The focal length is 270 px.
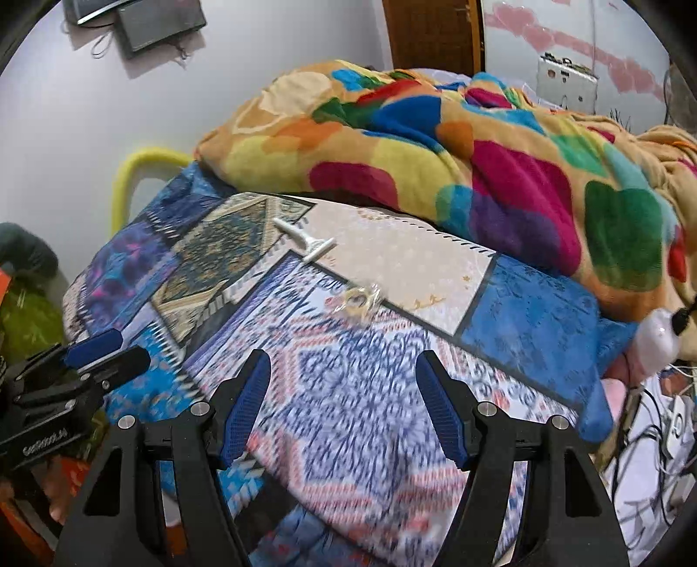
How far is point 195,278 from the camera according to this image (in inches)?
12.28

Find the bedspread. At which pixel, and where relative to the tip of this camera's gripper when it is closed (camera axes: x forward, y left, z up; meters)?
[349,393], offset (0.064, -0.006, -0.042)

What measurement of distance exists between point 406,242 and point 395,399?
15.5 cm

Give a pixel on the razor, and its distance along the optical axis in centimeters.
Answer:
(307, 240), 28.7 centimeters

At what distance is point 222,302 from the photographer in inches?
10.78

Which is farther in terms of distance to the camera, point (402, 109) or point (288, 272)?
point (402, 109)

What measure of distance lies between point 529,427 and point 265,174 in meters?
0.465

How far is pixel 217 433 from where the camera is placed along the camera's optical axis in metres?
0.066

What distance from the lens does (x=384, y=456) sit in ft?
0.524

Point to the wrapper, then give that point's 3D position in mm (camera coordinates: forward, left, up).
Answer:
(360,301), at (236, -17, -11)

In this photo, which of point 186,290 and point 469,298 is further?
point 186,290

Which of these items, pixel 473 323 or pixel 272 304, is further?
pixel 272 304

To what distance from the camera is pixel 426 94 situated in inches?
13.33

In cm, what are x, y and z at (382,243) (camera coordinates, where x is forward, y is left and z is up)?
(27.3, -4.3, 4.7)

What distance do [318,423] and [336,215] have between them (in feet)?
0.753

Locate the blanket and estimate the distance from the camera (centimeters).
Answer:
[436,153], 31.1 centimeters

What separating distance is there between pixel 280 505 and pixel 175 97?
1412 millimetres

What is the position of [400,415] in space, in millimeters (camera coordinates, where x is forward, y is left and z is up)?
(176, -43, -91)

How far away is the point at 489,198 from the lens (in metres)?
0.270

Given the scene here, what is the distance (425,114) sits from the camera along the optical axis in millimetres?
326

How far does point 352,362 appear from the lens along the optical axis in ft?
0.681
